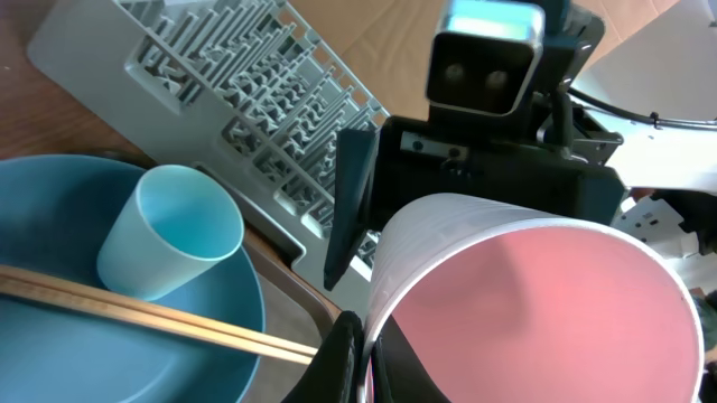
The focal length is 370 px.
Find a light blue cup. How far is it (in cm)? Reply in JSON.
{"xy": [177, 228], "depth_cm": 28.1}
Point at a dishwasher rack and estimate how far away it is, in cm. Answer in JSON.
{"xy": [215, 63], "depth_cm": 43.9}
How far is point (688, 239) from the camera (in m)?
0.372
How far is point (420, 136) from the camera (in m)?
0.197
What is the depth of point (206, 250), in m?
0.269
